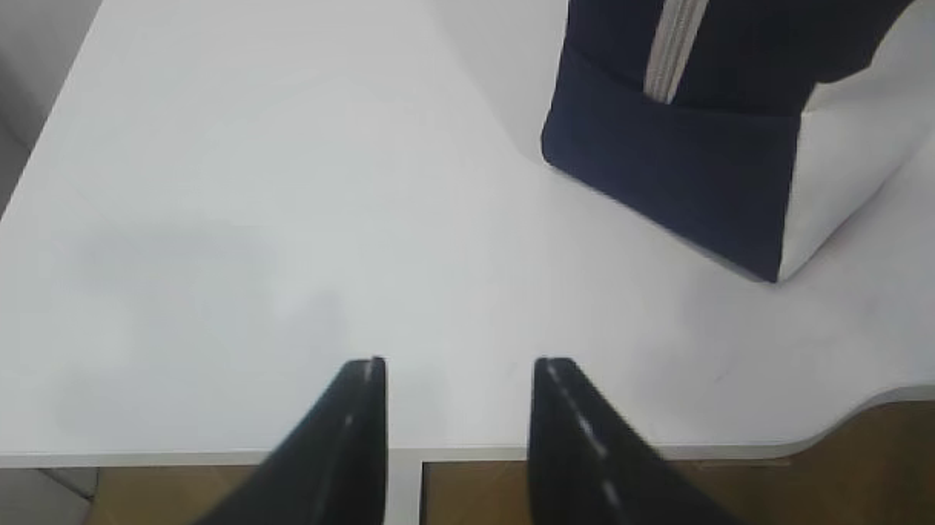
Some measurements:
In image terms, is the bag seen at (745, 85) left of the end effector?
nope
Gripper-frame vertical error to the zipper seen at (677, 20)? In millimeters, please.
up: 46 millimeters
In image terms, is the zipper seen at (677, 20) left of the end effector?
nope
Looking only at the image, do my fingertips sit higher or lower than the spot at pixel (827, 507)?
higher
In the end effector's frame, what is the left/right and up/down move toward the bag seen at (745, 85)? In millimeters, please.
right: 98 millimeters / up: 25 millimeters
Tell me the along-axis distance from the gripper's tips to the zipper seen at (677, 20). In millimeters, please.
154 millimeters
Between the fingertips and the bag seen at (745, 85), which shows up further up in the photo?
the bag seen at (745, 85)
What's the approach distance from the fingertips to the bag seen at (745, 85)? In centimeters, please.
16 centimeters
